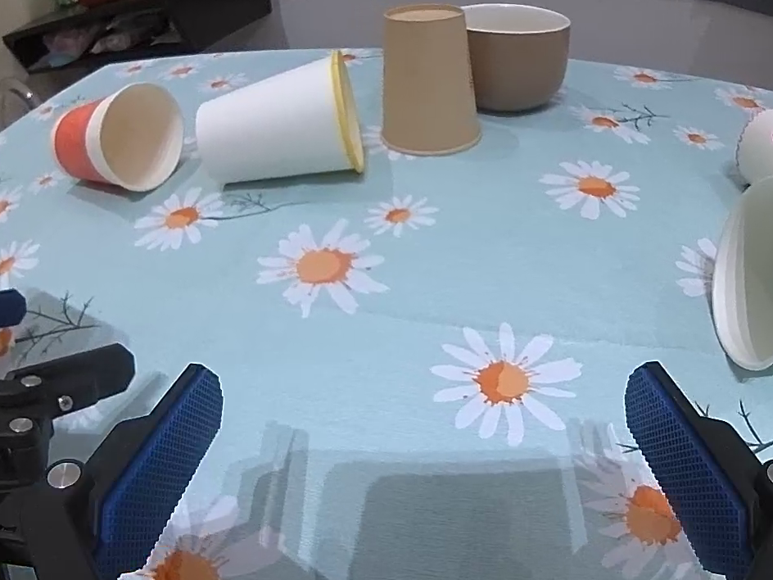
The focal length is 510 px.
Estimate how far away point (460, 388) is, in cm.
17.9
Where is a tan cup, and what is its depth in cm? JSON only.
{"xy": [429, 112], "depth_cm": 30.8}
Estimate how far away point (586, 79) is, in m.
0.433
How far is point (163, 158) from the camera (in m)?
0.315
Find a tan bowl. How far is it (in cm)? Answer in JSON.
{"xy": [516, 43], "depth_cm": 31.9}
